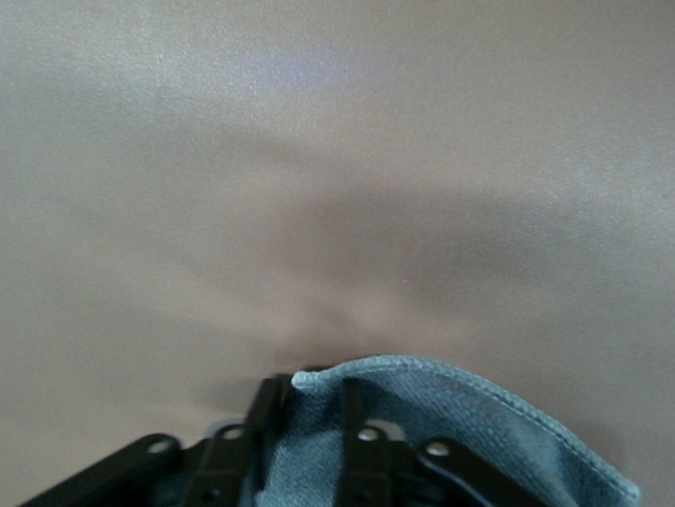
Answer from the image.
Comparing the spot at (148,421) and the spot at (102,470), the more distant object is the spot at (148,421).
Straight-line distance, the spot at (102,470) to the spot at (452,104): 14.4 cm.
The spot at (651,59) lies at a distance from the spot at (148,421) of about 22.3 cm.
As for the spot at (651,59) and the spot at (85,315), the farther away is the spot at (85,315).
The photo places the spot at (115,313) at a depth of 15.5 cm.
